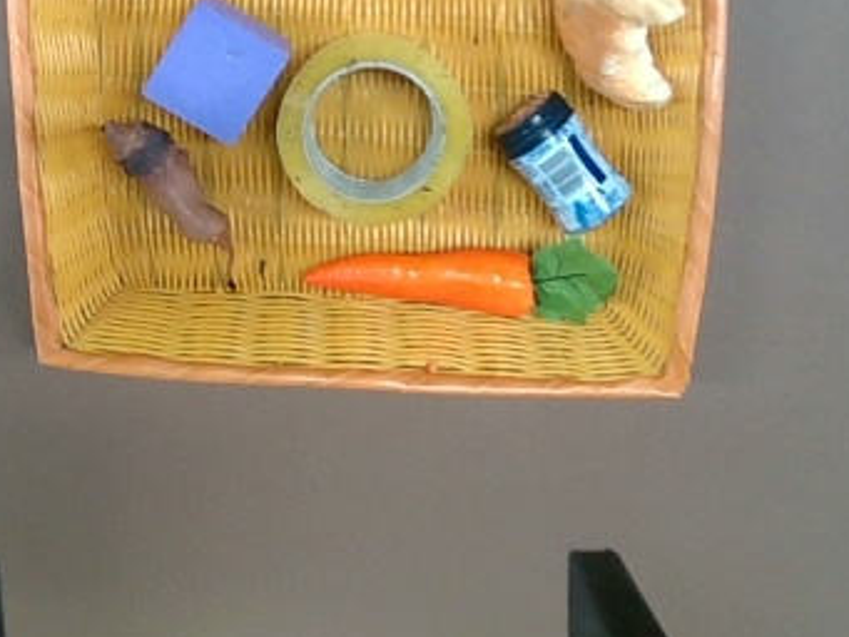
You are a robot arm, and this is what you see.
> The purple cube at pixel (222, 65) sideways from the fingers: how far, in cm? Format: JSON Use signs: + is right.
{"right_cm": -5.7}
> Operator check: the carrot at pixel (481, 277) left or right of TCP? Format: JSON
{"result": "right"}
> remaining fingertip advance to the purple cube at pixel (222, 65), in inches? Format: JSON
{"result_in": 15.2}
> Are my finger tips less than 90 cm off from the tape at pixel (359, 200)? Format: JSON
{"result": true}
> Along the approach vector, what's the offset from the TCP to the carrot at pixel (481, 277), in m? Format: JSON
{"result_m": 0.430}
